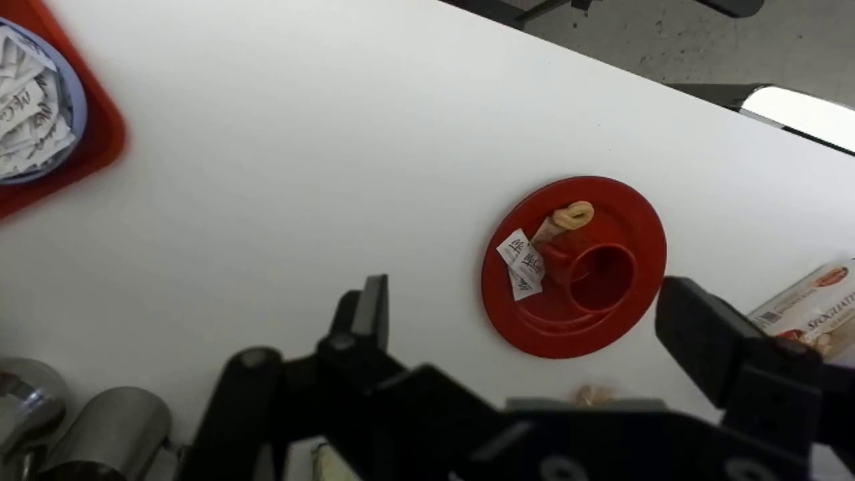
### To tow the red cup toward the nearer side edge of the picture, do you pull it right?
yes

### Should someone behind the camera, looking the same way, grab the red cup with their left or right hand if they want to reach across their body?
left

